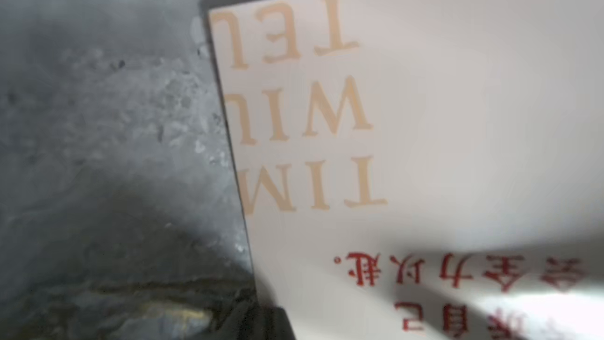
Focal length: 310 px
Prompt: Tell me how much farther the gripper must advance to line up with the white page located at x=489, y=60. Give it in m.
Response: Something like 0.01m.

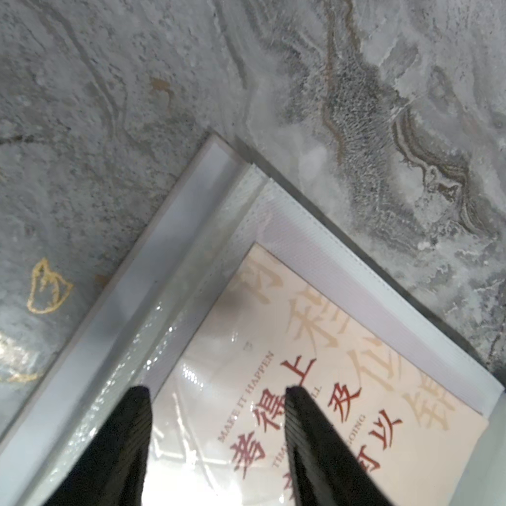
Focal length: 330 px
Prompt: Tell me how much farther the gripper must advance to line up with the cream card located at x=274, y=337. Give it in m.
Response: Something like 0.03m.

